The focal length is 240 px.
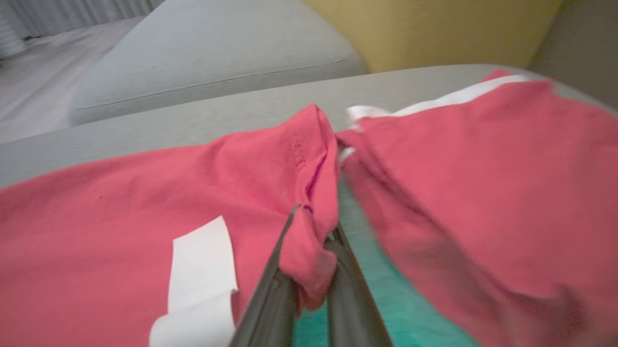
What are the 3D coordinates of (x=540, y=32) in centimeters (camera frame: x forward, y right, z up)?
(39.5, 40.8, 28.4)

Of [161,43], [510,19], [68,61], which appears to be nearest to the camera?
[510,19]

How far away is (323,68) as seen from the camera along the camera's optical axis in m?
0.419

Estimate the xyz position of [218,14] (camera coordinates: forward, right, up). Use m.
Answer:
(0.567, -0.220, 0.434)

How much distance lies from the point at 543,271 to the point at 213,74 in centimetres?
45.6

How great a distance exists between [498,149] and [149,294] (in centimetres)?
17.7

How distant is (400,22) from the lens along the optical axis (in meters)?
0.378

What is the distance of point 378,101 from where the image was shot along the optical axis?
227 millimetres

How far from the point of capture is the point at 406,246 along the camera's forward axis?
10.8cm

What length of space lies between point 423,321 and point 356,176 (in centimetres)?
7.8

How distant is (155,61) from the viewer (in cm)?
41.1

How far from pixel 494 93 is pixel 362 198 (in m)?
0.112

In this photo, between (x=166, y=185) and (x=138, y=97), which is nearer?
(x=166, y=185)

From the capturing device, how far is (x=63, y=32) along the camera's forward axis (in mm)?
2453

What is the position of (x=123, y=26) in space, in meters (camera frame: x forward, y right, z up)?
(2.280, -1.854, 1.664)

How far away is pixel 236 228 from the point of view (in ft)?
0.391

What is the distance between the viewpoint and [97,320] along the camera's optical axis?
0.314 ft

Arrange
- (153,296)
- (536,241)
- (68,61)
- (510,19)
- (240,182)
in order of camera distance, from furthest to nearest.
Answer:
(68,61), (510,19), (240,182), (153,296), (536,241)

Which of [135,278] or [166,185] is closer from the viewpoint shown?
[135,278]

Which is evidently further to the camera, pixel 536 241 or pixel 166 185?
pixel 166 185

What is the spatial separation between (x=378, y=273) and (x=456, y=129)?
0.091m

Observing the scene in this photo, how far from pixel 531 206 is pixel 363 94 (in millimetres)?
191

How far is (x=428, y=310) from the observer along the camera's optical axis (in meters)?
0.101
